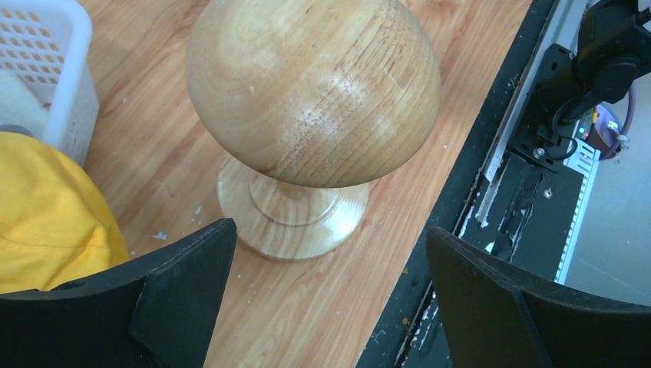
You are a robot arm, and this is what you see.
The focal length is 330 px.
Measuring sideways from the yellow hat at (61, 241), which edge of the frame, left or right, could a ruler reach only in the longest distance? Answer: right
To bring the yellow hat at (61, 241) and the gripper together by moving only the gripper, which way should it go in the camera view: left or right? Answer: left
